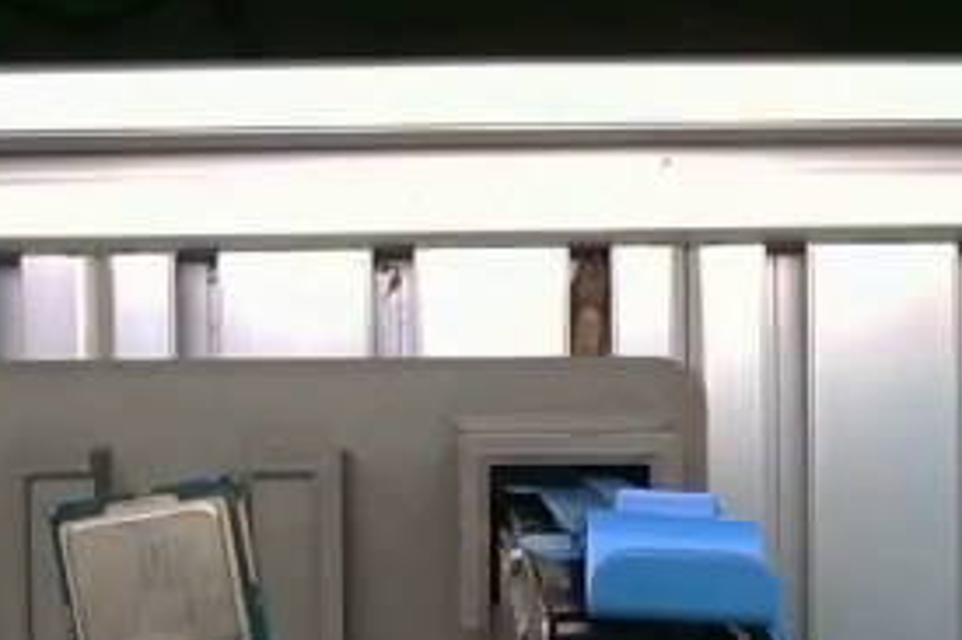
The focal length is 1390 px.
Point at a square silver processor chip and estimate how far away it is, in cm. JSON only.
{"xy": [155, 564], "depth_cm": 26.1}
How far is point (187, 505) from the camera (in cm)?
26.1
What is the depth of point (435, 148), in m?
0.28
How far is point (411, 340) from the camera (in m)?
0.28
